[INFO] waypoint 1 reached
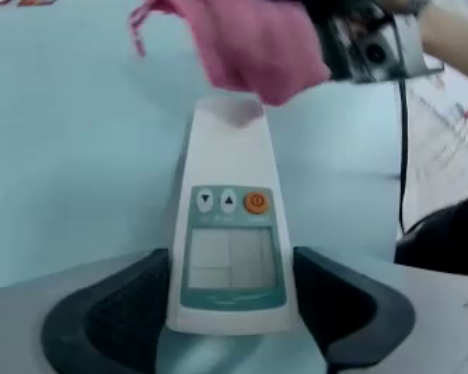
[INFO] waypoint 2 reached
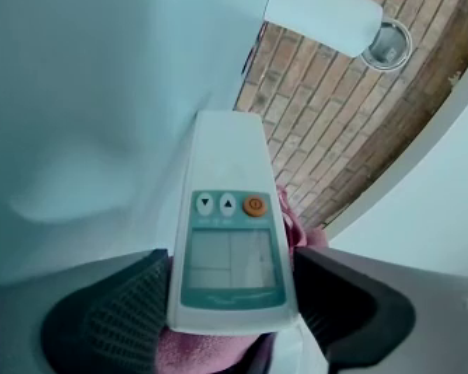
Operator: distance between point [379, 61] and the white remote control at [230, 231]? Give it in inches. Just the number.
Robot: 22
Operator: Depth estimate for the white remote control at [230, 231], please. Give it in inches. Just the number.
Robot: 4
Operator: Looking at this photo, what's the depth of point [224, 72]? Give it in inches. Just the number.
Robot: 10
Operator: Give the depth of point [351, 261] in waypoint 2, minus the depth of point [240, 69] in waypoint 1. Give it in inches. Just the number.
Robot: -1
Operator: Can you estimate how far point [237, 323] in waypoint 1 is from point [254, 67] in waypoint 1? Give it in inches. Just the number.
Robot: 5
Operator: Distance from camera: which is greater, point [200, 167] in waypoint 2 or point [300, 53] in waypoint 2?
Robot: point [300, 53] in waypoint 2
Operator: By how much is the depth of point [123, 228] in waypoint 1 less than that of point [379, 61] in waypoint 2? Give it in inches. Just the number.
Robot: 11
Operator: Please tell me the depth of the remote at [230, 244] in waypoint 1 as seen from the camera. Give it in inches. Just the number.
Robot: 4
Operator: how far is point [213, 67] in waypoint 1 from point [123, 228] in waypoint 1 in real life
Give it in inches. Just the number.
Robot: 4
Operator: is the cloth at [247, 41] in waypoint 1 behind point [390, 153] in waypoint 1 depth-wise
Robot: No.
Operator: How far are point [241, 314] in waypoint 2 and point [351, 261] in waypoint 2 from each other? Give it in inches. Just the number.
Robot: 2
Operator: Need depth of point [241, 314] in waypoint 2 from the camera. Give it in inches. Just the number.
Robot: 3
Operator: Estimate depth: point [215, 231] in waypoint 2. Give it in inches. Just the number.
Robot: 4
